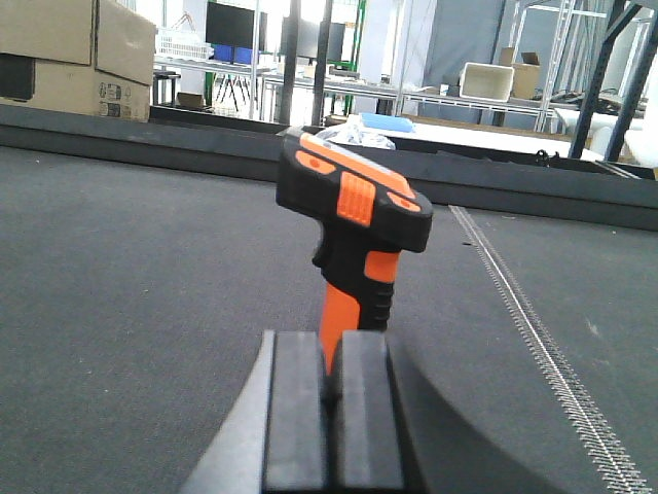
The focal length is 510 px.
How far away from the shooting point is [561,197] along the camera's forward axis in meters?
0.899

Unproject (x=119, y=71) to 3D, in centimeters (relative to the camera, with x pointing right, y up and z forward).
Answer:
(-40.8, 31.8, 101.7)

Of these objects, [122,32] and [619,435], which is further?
[122,32]

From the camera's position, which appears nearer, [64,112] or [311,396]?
[311,396]

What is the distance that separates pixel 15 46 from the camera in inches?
36.21

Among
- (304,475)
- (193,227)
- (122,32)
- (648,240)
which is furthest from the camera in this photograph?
(122,32)

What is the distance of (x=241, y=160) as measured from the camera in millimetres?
930

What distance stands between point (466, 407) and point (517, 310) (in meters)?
0.198

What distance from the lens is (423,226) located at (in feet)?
0.957

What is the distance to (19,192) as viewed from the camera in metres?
0.720

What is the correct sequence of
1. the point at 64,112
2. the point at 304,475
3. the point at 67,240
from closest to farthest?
the point at 304,475
the point at 67,240
the point at 64,112

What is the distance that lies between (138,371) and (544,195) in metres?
0.761

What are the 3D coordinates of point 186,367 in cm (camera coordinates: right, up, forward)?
(-10.5, -10.3, 38.5)

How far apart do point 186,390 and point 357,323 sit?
0.135 meters

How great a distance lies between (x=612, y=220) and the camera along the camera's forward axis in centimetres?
90.1

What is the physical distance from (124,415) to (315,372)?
0.283m

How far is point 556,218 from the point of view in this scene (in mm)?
910

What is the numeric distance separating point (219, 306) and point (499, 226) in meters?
0.513

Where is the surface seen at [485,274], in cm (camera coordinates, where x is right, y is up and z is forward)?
(19.7, -5.3, 62.6)

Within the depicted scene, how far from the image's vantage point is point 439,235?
2.443ft

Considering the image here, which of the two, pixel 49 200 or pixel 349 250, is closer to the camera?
pixel 349 250

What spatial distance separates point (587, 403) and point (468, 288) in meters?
0.198

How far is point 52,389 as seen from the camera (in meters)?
0.348
